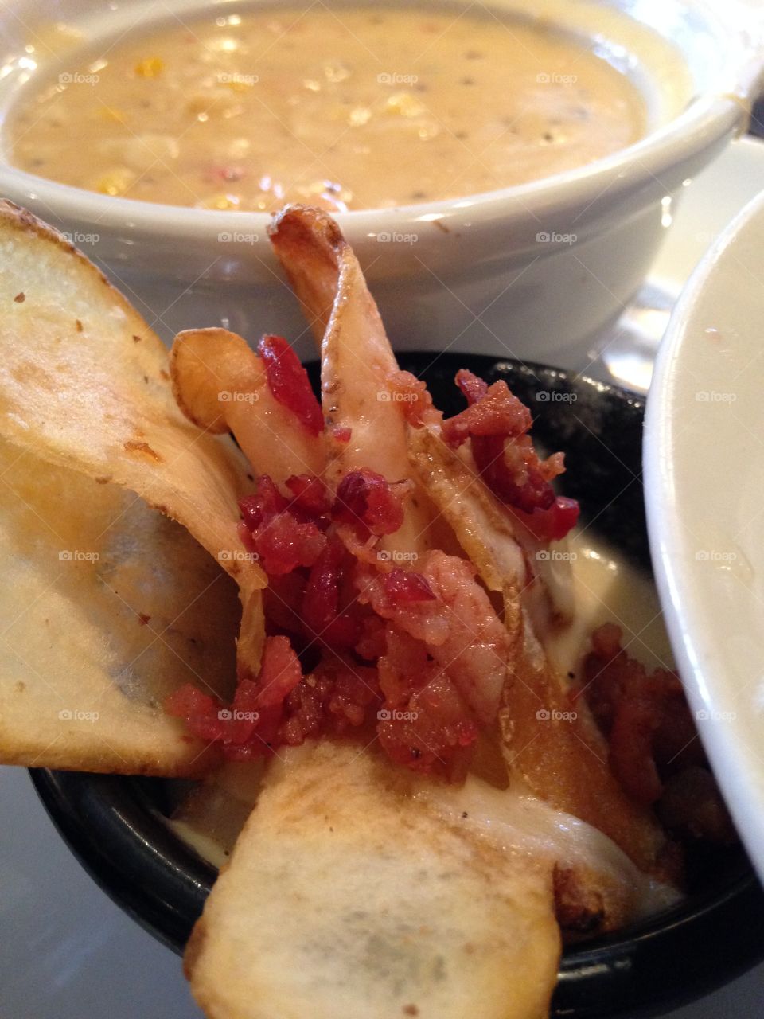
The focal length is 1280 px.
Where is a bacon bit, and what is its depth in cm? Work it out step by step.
Position in the image: (639, 716)
Edge pixels: (600, 626), (661, 792)
Span in the image = sqrt((661 - 600)^2 + (792 - 626)^2) = 177 px
True span: about 1.8 cm
Distance from the camera = focal length * true span / span in the image = 1280 * 1.8 / 177 = 13.0 cm
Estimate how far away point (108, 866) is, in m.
0.12
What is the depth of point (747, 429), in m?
0.12
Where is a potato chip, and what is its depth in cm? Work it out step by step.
Position in the image: (532, 679)
Edge pixels: (425, 428), (642, 868)
Span in the image = sqrt((642 - 425)^2 + (868 - 428)^2) = 491 px
True span: about 5.0 cm
Distance from the camera = focal length * true span / span in the image = 1280 * 5.0 / 491 = 13.0 cm
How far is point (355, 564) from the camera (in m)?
0.13
